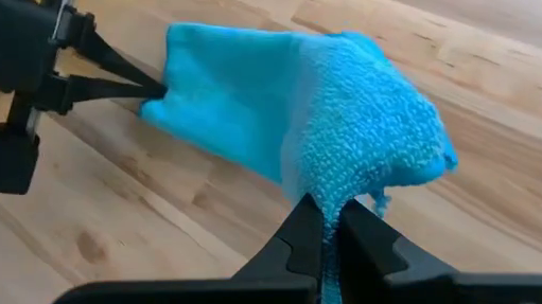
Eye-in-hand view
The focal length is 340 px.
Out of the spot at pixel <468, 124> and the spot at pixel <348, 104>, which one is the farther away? spot at pixel <468, 124>
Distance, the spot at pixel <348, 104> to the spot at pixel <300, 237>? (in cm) 5.2
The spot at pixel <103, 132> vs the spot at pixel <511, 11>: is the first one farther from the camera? yes
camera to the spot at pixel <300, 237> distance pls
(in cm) 7.4
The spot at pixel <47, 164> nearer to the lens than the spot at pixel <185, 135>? no
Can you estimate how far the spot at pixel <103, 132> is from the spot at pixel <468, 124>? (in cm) 29.3
